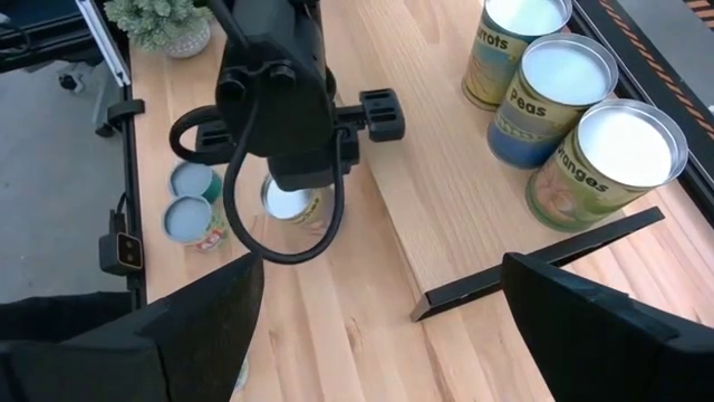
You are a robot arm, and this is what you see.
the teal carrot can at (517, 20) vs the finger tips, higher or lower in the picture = higher
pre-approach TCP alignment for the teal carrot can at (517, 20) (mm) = right 120; up 92
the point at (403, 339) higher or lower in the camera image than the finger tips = lower
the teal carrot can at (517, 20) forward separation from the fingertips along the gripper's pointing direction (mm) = 227
